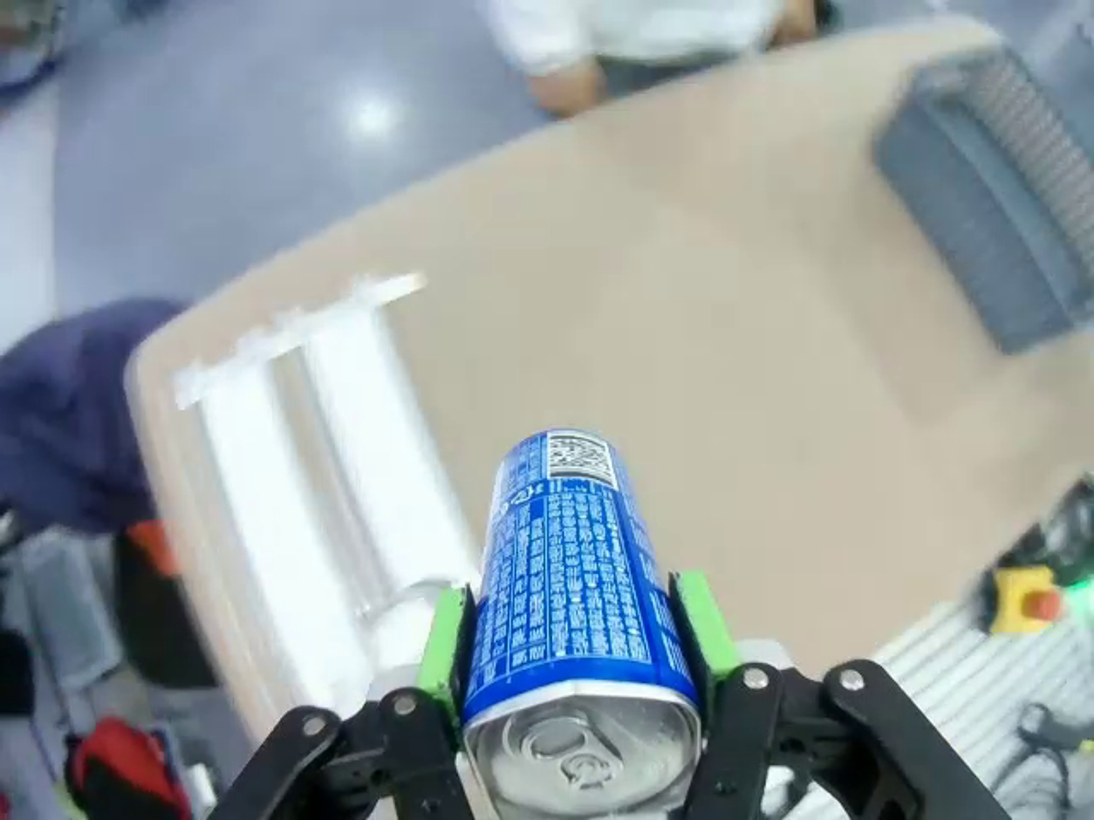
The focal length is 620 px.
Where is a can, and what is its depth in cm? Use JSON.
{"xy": [578, 708], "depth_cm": 10.6}
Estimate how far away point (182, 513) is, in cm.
50.6
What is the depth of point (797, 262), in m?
0.539
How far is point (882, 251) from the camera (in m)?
0.541
